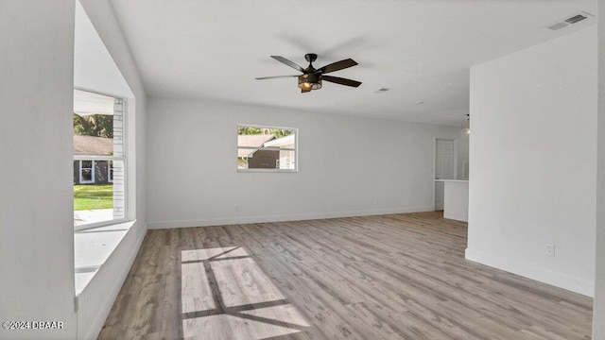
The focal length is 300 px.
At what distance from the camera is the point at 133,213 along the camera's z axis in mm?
3770

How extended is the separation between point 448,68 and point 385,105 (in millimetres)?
2244

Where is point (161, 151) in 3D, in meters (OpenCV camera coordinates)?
(-2.58, -0.34, 5.49)

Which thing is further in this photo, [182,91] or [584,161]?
[182,91]

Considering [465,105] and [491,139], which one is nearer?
[491,139]

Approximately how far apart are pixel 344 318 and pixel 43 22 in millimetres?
2419

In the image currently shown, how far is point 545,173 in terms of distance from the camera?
302 cm

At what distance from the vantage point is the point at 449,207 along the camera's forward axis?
684 centimetres

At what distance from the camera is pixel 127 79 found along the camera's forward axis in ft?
10.0

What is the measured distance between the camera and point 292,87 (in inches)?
185

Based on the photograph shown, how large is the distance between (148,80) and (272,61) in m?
2.06

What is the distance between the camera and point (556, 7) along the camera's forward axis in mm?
2359

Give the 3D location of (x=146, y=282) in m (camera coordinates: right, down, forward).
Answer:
(-1.52, 1.10, 2.92)

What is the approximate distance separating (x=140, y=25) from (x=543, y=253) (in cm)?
447

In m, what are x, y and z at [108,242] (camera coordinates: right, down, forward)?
(-1.72, 0.64, 2.65)

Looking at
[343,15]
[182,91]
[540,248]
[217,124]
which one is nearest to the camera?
[343,15]

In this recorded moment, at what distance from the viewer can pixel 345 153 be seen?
7.20 m

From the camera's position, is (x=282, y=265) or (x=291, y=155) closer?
(x=282, y=265)

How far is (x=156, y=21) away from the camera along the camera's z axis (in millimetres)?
2654

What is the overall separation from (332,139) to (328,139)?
10 cm

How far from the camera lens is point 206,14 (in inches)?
99.8

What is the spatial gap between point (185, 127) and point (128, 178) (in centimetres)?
214

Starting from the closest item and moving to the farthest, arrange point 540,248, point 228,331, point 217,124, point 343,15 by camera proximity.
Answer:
1. point 228,331
2. point 343,15
3. point 540,248
4. point 217,124
